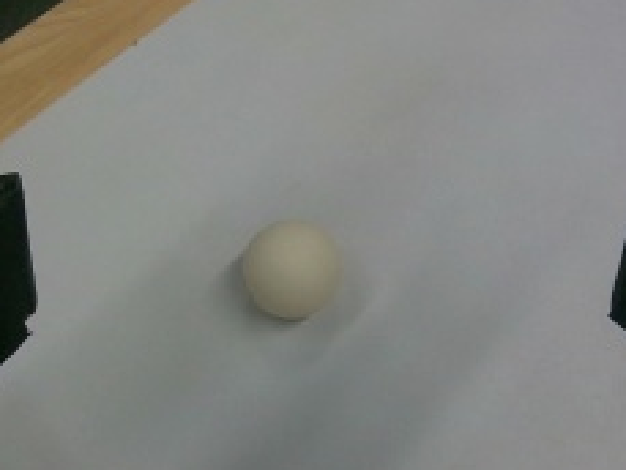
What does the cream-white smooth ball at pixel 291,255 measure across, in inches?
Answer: Around 1.5 inches, I'd say.
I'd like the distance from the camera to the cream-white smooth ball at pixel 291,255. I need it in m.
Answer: The depth is 0.230 metres.
